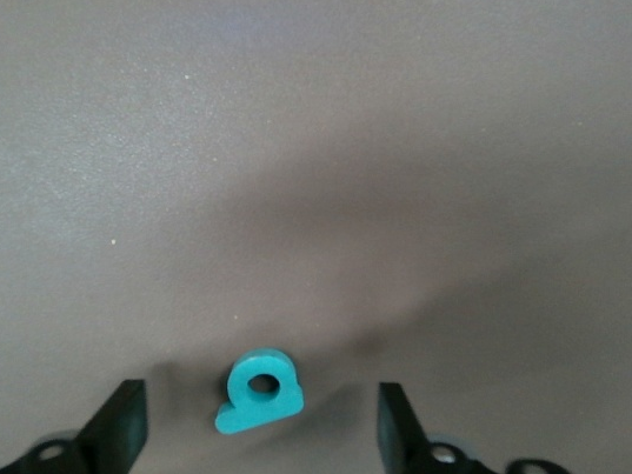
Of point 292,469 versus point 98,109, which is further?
point 292,469

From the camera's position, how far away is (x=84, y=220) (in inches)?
6.03

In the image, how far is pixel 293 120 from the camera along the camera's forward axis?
152 millimetres

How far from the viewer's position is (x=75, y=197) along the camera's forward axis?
152mm

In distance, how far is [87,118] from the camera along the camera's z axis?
5.85 inches

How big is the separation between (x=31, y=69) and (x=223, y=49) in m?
0.064

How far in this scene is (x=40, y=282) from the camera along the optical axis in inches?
6.12

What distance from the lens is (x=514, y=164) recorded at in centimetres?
15.8

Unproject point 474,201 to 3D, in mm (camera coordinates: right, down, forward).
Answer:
(55, -12, 159)

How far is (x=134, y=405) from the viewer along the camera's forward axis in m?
0.140

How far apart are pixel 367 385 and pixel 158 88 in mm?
127

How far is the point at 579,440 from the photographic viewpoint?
0.174 m

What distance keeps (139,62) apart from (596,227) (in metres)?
0.166

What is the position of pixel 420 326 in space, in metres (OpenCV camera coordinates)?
(0.037, 0.032, 0.164)

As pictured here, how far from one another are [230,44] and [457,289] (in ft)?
0.375

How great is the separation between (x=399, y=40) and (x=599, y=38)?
6.7 centimetres

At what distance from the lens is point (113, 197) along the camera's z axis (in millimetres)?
153

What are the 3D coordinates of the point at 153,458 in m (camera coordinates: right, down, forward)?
(-0.060, 0.082, 0.167)

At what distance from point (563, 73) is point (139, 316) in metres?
0.168
